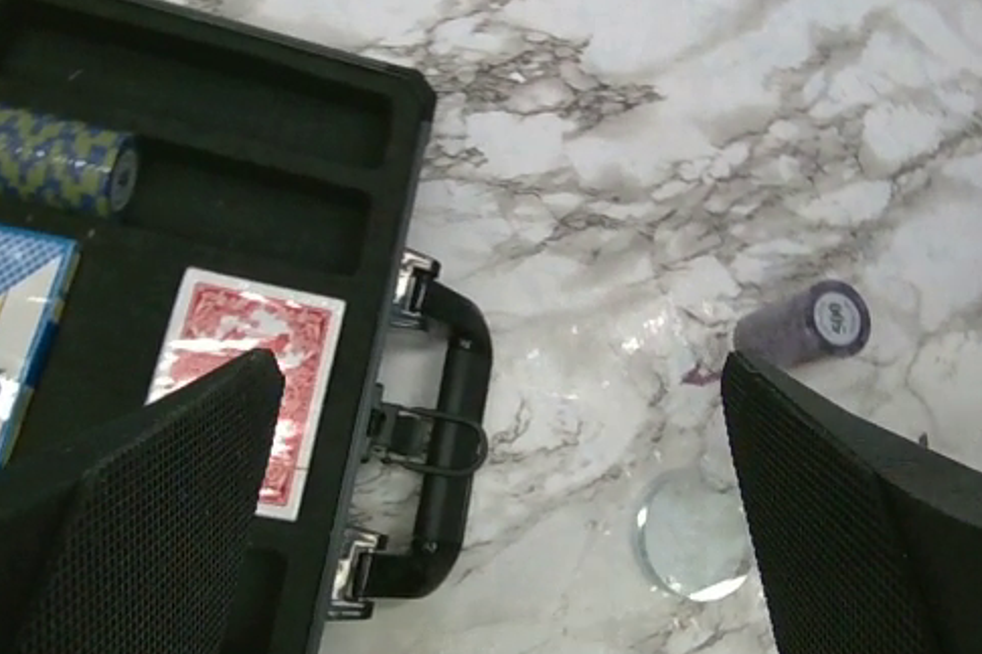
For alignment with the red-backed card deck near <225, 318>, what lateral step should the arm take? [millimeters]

left by 118 millimeters

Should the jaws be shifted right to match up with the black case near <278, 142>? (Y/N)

N

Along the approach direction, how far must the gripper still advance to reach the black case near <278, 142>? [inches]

about 8.1 inches

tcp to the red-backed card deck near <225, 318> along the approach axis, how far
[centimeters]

about 10.8 centimeters

